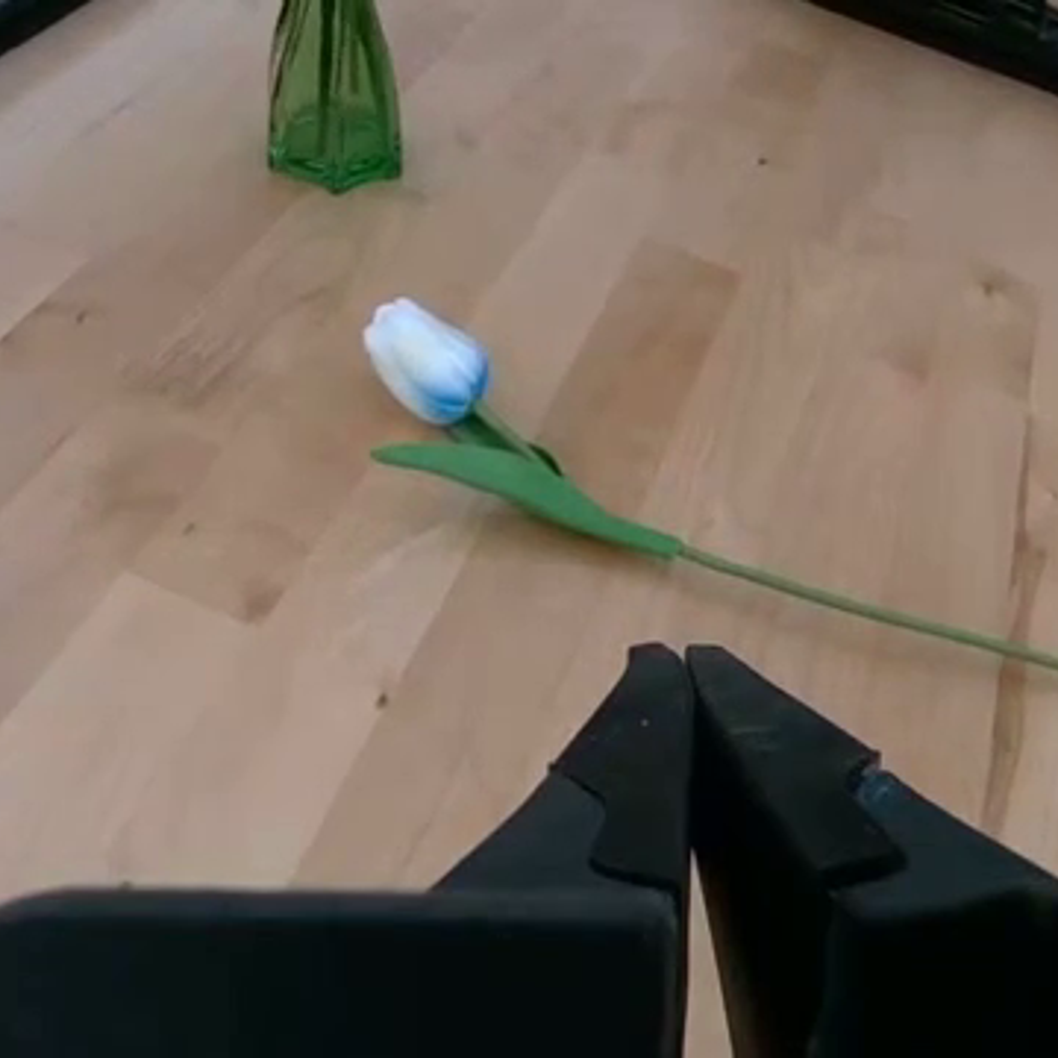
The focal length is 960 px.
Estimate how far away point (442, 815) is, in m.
0.273
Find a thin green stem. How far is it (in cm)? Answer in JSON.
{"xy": [695, 556], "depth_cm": 33.7}
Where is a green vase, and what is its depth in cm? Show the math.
Location: (330, 69)
Endpoints: (271, 96), (395, 96)
Apparent size = 395 - 271 = 124 px
Actual size ≈ 5.1 cm
Distance = focal length × actual size / apparent size = 960 × 5.1 / 124 = 39.5 cm
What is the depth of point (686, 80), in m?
0.521
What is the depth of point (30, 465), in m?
0.313
